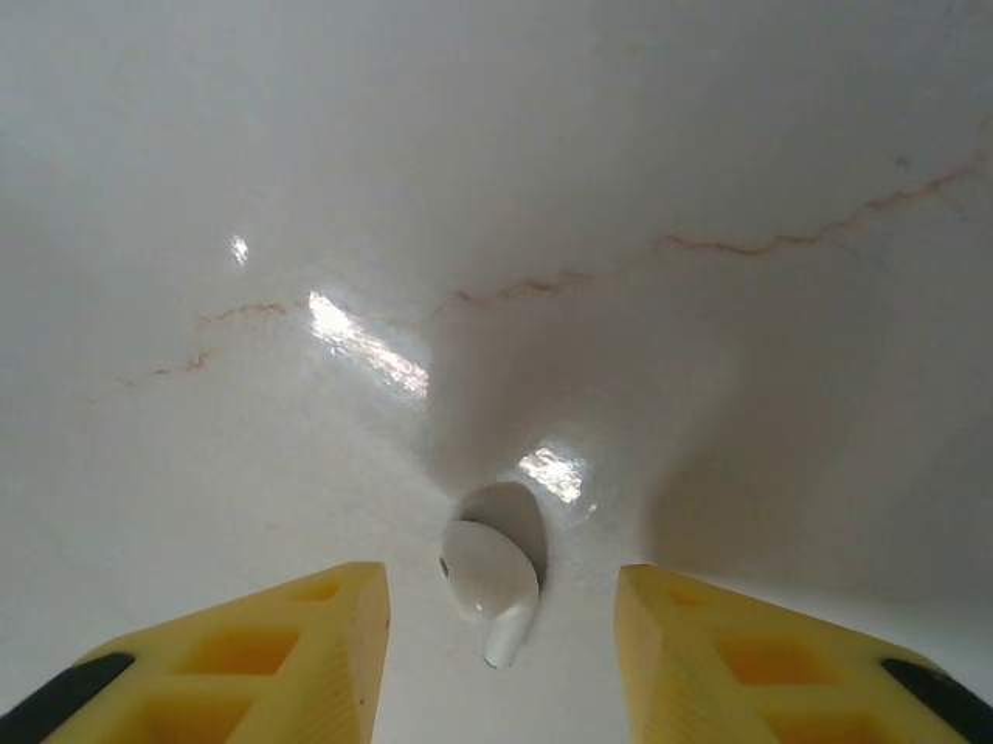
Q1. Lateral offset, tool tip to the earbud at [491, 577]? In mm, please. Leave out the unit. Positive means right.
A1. -2

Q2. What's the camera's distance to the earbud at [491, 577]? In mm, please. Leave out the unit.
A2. 97

